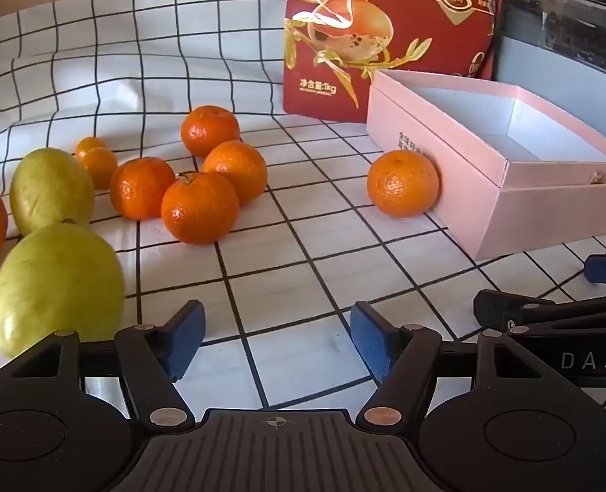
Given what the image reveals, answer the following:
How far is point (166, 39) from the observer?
0.339m

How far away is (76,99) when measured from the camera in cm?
28.4

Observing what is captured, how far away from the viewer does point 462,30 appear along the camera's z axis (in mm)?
313

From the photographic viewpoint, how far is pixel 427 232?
0.229 metres

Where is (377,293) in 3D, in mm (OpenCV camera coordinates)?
(39, 25, 188)

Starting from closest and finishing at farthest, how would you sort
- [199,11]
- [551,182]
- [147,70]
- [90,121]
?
[551,182]
[90,121]
[147,70]
[199,11]

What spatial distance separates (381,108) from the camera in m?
0.314

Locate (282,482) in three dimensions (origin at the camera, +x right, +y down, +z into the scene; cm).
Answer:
(-0.2, 3.5, 4.6)

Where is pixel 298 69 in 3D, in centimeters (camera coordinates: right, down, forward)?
(-0.3, -18.8, 35.7)

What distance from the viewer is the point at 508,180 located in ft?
0.576

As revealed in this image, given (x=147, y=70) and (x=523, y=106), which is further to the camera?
(x=523, y=106)

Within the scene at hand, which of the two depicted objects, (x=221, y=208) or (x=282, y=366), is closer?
(x=282, y=366)

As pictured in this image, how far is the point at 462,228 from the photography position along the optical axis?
21.6 cm

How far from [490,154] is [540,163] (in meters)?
0.032

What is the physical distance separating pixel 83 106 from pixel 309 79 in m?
0.235

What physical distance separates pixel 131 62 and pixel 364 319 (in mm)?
333

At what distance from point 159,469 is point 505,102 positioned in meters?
0.430

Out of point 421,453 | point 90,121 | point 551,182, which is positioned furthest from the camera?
point 90,121

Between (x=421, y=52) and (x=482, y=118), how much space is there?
0.323ft

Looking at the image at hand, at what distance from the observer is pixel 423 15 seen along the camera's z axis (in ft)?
0.989

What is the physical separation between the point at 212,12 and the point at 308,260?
31.5 cm

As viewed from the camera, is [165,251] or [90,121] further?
[90,121]

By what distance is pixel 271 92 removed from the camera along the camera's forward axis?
14.90 inches
